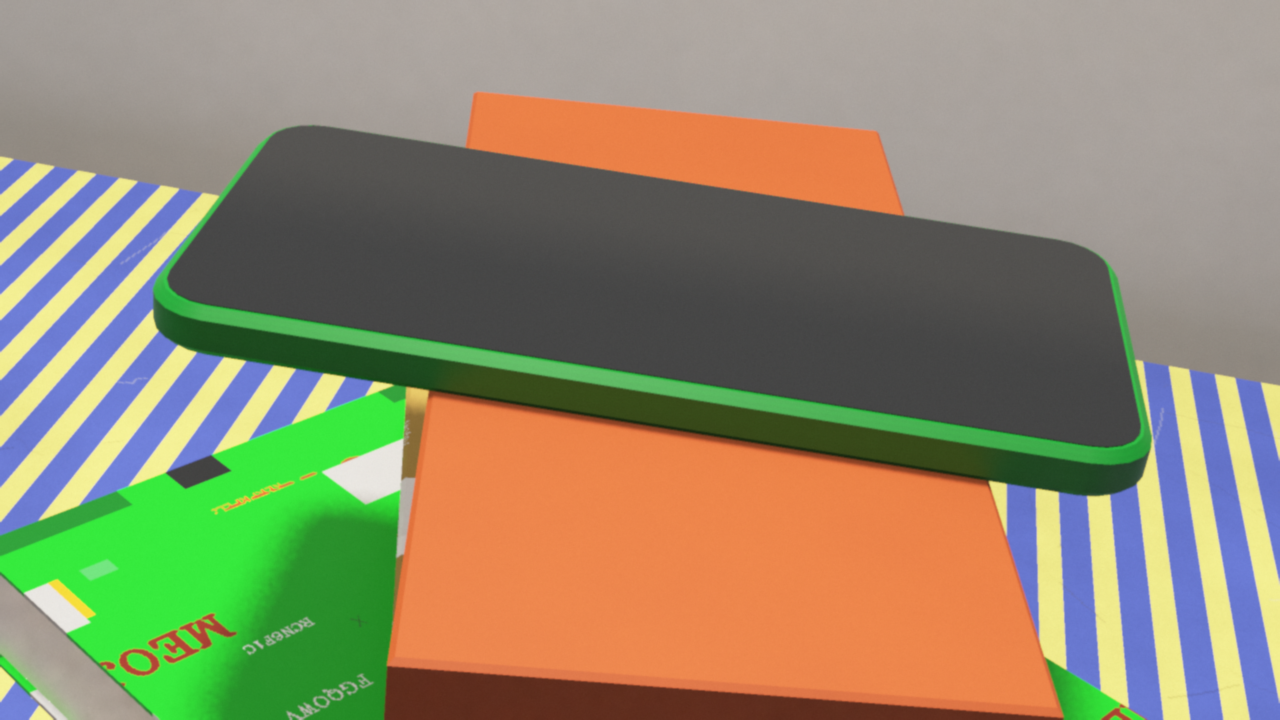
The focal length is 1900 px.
Say the depth of the point at (201,592).
35.2 cm.
Estimate depth: the point at (262,480).
38.6 cm.
What's the camera depth reading for the point at (170,118)?
69.0 cm.
Tell me which of the point at (28,716) and the phone at (668,308) sits nearer to the lens.
The phone at (668,308).
Could you estimate how far the point at (319,524) is from the camera?
37.5 cm.
